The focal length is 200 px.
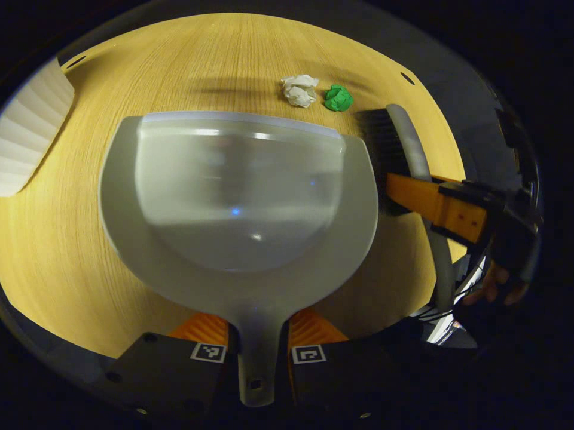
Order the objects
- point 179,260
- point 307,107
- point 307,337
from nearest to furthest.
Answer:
1. point 307,337
2. point 179,260
3. point 307,107

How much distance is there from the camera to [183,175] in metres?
0.12

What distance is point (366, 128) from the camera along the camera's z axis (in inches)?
7.60

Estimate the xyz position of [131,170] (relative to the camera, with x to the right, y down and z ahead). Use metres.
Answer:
(-0.111, -0.038, 0.102)

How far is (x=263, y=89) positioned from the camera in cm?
15.3

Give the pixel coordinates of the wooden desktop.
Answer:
[54, 239]

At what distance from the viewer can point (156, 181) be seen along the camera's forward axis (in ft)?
0.37

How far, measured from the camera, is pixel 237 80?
0.14 metres

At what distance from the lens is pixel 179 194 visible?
4.69 inches

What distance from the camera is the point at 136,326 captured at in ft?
0.33

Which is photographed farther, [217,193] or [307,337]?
[217,193]

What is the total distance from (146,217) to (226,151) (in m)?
0.08

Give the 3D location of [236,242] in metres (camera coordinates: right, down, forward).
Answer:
(-0.036, 0.022, 0.131)

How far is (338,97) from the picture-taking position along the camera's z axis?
0.521 ft

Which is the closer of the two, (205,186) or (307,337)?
(307,337)

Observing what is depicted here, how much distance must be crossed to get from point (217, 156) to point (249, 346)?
0.14 meters

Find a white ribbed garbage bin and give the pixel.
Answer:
(21, 149)

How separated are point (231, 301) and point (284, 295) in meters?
0.03

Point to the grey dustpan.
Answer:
(239,203)

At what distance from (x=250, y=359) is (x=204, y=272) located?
7.4cm
